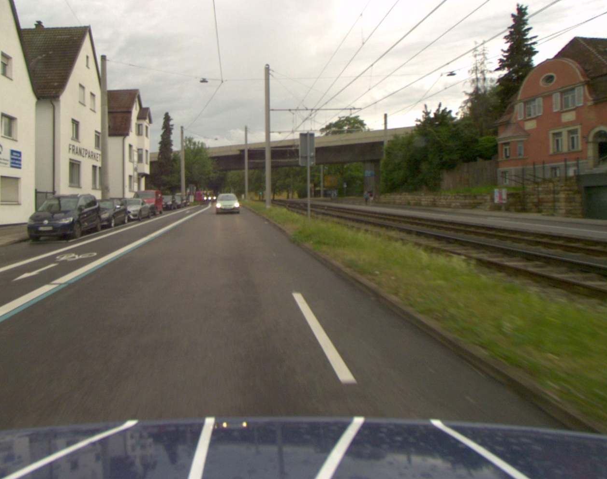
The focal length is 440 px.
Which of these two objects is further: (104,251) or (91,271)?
(104,251)

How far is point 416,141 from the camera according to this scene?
51.6m

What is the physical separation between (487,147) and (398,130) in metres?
20.5

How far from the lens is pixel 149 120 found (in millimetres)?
46420

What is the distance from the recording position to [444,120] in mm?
46131

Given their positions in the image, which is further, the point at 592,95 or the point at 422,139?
the point at 422,139

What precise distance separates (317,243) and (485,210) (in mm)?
29732

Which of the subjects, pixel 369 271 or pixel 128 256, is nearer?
pixel 369 271

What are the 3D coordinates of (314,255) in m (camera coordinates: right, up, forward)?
(0.13, -0.36, 10.85)

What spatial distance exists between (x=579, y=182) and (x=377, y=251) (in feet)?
98.9

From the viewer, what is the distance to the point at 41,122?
952 inches

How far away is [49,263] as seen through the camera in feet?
33.7

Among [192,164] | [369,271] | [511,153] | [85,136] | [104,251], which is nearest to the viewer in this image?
[369,271]

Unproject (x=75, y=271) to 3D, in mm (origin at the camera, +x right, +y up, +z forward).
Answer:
(-5093, -744, 9051)

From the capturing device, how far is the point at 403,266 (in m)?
9.04

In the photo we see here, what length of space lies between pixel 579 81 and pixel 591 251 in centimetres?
3055

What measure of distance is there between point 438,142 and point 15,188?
3831 centimetres

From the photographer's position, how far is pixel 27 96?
1971 centimetres

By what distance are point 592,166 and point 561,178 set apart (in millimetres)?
3610

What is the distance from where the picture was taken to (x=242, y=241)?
15.0 meters

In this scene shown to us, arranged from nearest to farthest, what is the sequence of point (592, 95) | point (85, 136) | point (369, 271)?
point (369, 271), point (85, 136), point (592, 95)

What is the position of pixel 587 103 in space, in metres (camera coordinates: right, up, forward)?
(20.72, 10.53, 37.89)

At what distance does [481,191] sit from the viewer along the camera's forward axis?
4108cm
